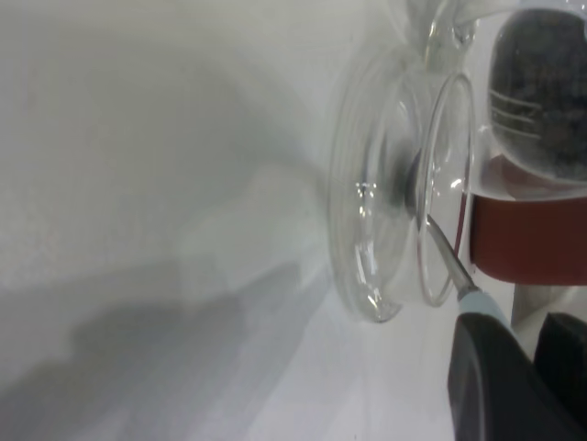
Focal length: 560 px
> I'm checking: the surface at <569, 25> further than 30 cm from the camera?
no
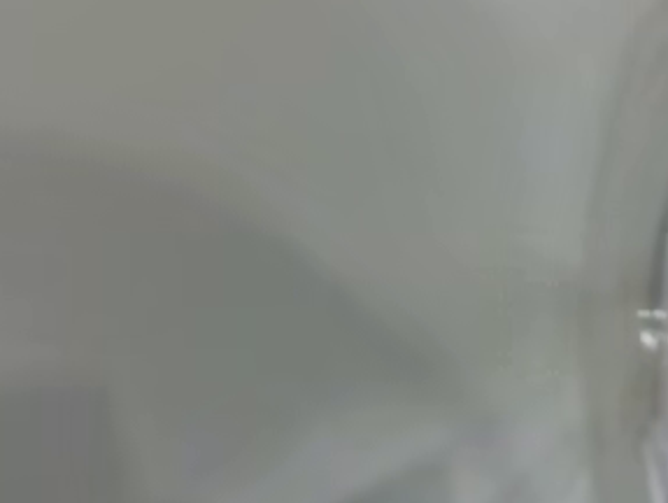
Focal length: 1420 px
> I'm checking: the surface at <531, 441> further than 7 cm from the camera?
yes
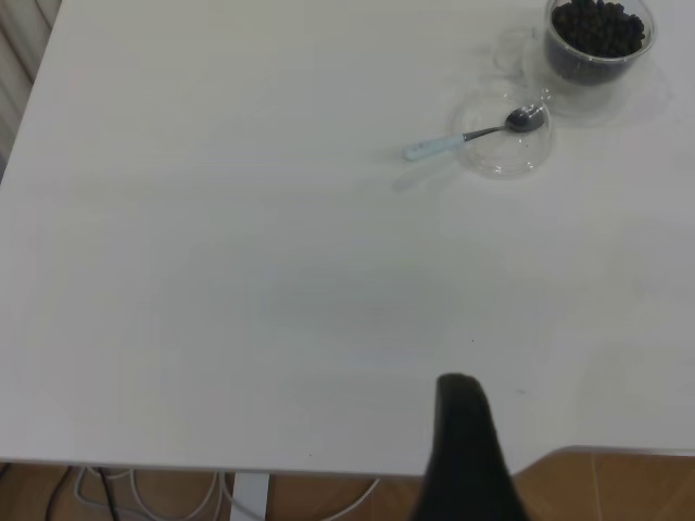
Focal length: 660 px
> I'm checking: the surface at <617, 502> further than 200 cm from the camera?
no
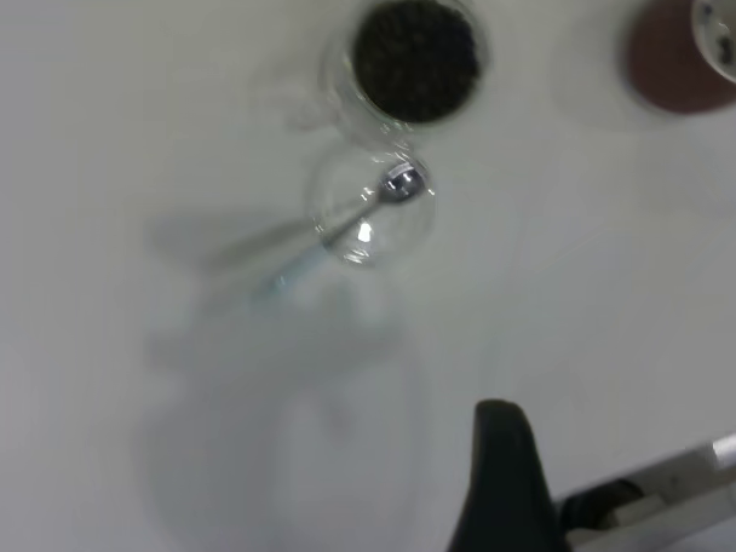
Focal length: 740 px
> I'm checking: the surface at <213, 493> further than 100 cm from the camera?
no
